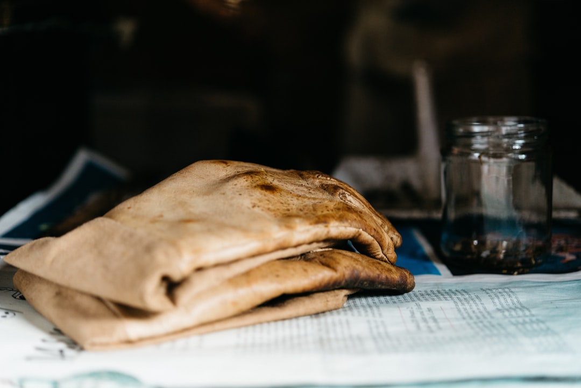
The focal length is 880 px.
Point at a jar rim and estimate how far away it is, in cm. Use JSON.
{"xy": [497, 125], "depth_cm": 58.6}
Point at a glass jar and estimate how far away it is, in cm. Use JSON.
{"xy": [496, 194], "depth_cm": 57.9}
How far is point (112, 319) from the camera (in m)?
0.43
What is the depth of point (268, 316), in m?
0.46
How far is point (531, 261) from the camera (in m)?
0.56
